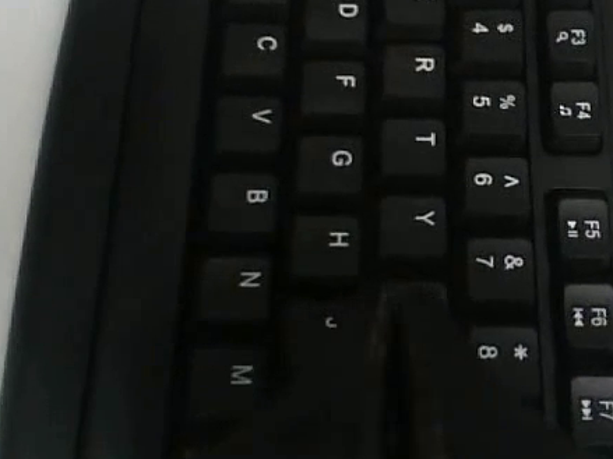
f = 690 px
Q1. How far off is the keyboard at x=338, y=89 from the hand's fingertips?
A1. 7.0 cm

